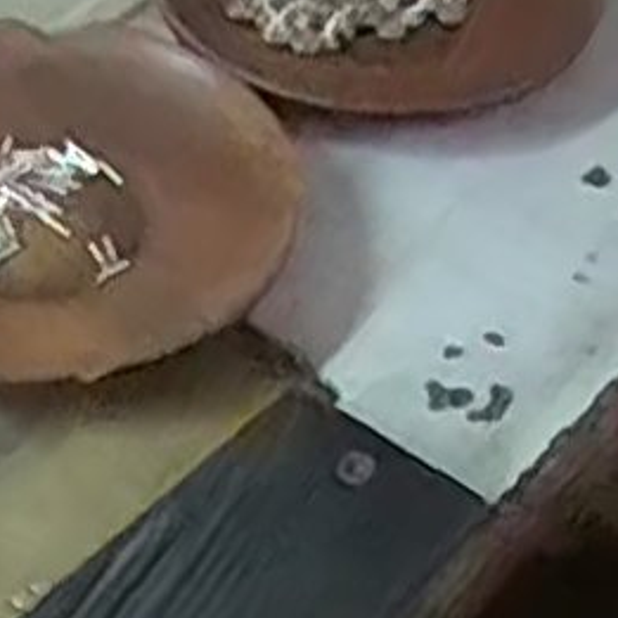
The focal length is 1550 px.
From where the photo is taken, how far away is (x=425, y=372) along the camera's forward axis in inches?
13.34

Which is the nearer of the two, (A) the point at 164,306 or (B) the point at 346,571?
(B) the point at 346,571

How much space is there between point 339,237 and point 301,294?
20 mm

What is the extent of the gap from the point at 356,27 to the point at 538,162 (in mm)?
60

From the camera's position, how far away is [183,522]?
11.33 inches

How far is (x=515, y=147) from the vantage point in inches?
15.23

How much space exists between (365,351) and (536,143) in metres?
0.082

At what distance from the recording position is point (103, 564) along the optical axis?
0.282m

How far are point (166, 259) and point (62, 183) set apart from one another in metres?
0.036

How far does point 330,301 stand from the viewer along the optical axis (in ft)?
1.128

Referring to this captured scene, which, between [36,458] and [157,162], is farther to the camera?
[157,162]

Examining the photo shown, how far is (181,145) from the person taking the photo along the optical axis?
1.195 feet

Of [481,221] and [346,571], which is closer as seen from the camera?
[346,571]

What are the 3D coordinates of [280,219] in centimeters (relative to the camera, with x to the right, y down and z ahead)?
(-0.6, -2.0, 34.8)

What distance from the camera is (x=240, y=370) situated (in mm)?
329

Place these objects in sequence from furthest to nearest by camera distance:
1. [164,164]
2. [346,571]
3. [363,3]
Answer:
[363,3]
[164,164]
[346,571]

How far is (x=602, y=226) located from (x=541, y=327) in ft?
0.131

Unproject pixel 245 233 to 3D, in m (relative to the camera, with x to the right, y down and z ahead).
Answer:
(-0.014, -0.017, 0.345)

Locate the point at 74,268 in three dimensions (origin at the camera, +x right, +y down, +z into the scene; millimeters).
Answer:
(-52, -9, 343)

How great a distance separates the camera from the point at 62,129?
0.369 meters

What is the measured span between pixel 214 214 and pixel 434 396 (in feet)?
0.213

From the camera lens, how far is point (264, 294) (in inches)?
13.30

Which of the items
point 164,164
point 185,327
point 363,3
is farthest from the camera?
point 363,3
